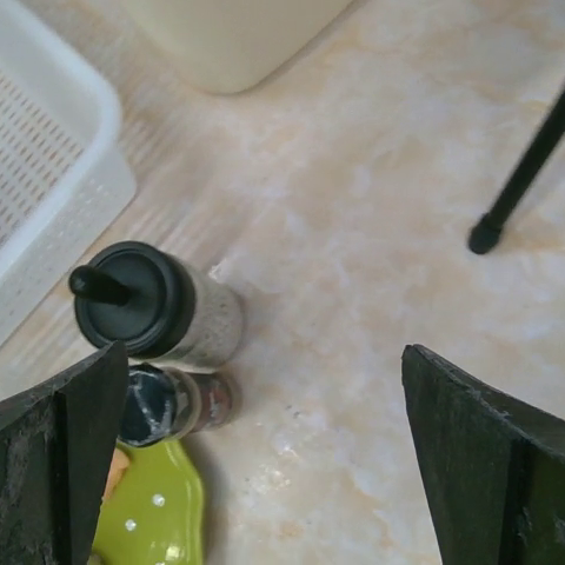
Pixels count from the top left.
**Question:** Of two statements, 'the green plate at (147,534) is left of the centre' and 'the green plate at (147,534) is right of the centre', which is false, the second or the first? Format: JSON
**Answer:** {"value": "the second"}

**Question:** Swiping the black-lidded jar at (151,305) toward the gripper: left or right, from the camera's view? Format: JSON
**Answer:** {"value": "right"}

